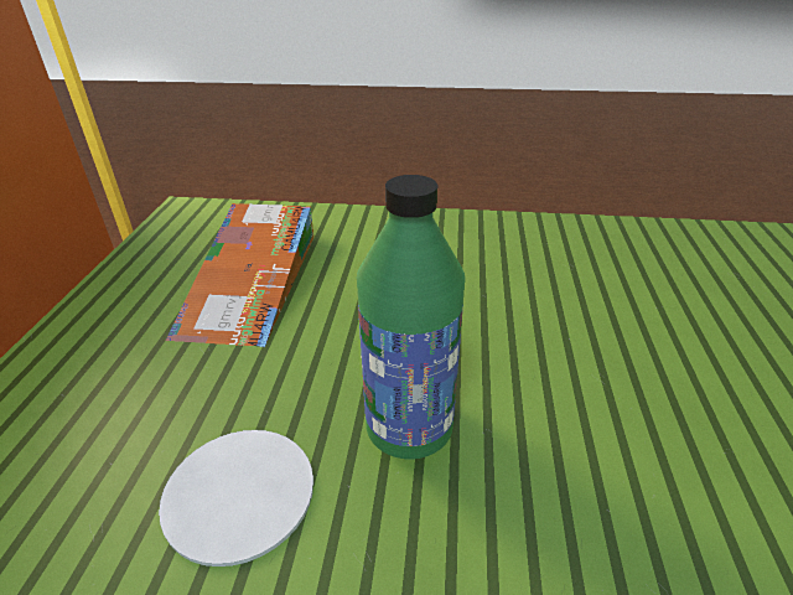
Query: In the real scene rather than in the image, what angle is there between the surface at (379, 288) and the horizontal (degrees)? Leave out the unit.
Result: 62
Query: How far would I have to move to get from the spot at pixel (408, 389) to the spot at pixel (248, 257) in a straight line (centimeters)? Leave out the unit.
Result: 31
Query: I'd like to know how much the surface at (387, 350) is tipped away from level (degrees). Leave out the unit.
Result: 90
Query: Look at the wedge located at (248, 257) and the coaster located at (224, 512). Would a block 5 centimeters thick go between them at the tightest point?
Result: Yes
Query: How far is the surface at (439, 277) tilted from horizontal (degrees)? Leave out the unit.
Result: 62
